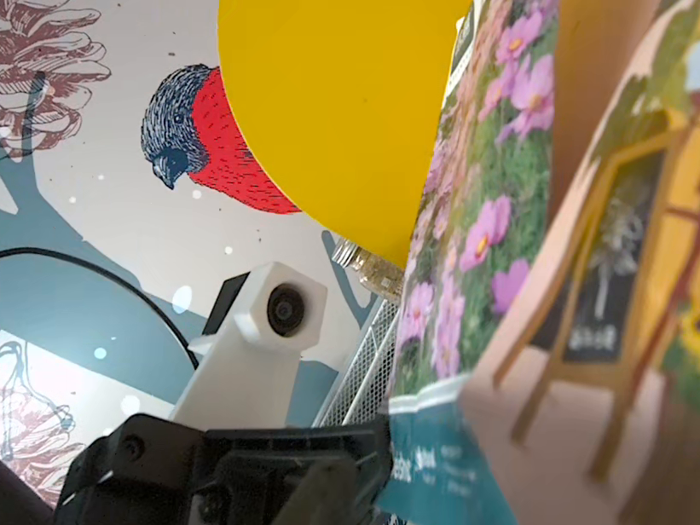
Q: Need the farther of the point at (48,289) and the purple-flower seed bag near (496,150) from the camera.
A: My answer is the point at (48,289).
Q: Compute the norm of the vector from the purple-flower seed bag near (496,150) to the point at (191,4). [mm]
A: About 552mm apart.
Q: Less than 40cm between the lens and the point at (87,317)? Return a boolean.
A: false
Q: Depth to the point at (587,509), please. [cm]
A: 7.5cm, roughly.
